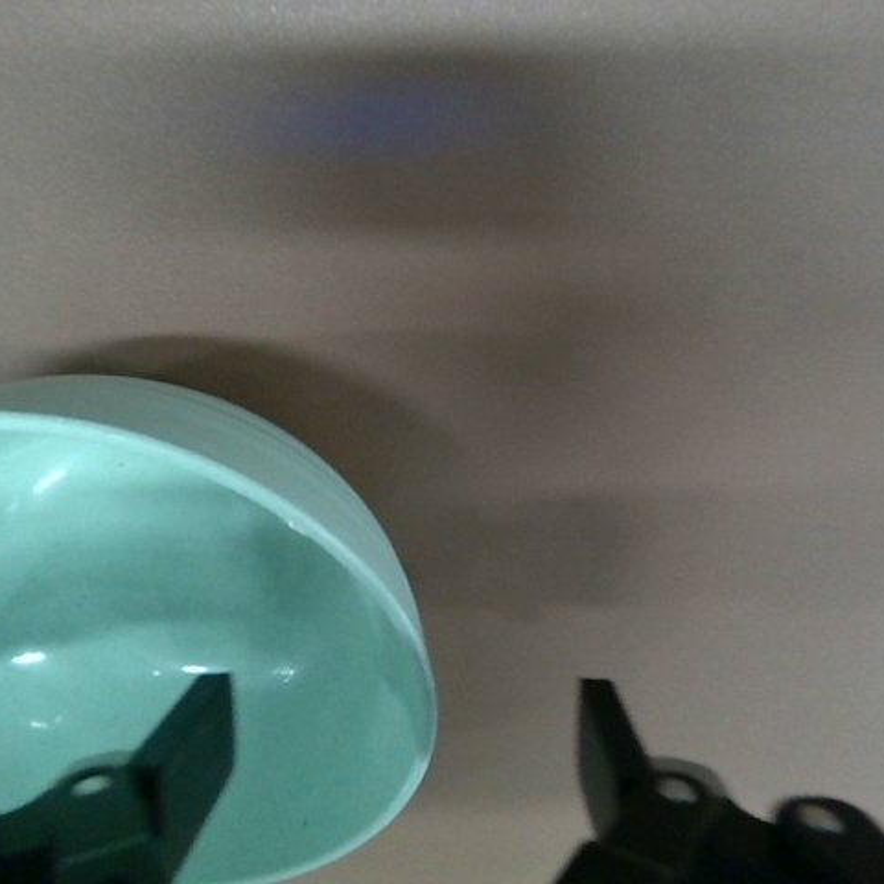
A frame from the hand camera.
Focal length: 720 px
<question>Tell me the sideways distance I'd have to cover to line up with the mint-green bowl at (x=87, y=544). Use centimeters.</question>
<answer>8 centimeters left.</answer>
<question>How much does the wrist need to advance for the fingertips to be even with the mint-green bowl in centimeters?</question>
<answer>2 centimeters.</answer>
